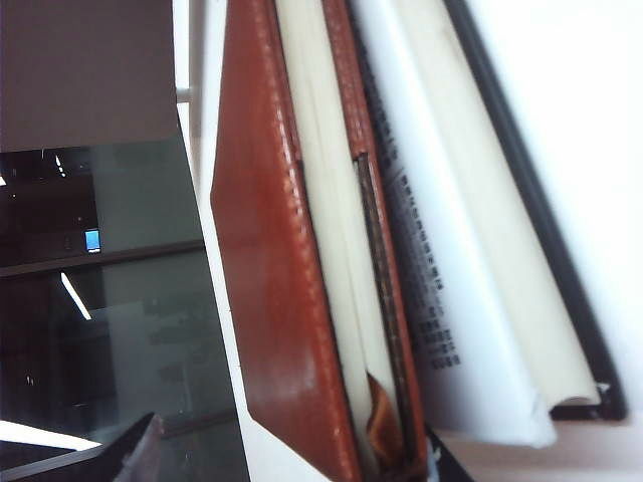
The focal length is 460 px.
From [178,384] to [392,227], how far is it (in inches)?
110.50

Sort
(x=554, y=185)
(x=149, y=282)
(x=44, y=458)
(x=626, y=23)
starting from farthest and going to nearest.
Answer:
(x=149, y=282) → (x=44, y=458) → (x=554, y=185) → (x=626, y=23)

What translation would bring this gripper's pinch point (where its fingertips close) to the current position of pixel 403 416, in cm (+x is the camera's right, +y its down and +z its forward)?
(2.5, 0.0, 0.0)

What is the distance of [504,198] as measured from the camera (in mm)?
102

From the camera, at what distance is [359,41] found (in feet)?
0.411

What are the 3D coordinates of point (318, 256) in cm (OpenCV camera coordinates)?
(-0.2, 0.4, 10.2)

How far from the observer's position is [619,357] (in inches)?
3.64

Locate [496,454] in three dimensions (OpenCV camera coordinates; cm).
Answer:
(5.0, 6.3, 13.5)

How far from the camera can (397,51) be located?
0.111 metres

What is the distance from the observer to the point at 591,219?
0.094 m

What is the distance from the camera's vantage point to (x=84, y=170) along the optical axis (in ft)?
10.017

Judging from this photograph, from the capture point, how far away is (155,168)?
3.162 meters

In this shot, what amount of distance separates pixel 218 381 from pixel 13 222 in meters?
1.604

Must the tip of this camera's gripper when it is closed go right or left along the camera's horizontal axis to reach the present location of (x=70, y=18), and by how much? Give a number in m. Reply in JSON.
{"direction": "left", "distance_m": 0.289}

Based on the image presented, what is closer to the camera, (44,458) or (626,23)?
(626,23)

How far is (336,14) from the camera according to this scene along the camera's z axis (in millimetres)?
109

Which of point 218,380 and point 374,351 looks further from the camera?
point 218,380

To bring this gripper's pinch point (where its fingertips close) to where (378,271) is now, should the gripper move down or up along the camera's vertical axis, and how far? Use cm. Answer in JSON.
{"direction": "up", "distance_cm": 3.0}

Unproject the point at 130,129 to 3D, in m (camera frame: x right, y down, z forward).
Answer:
(-0.323, -0.181, 0.752)

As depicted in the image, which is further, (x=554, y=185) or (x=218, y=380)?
(x=218, y=380)

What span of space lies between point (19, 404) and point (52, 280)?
0.699m

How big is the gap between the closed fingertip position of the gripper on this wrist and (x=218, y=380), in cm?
280.2

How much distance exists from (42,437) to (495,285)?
298.0 centimetres

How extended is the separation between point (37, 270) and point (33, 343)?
17.15 inches

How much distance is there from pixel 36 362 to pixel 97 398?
1.319 ft

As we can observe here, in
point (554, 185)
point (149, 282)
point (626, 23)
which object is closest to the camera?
point (626, 23)

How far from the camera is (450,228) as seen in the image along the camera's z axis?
10.1 cm
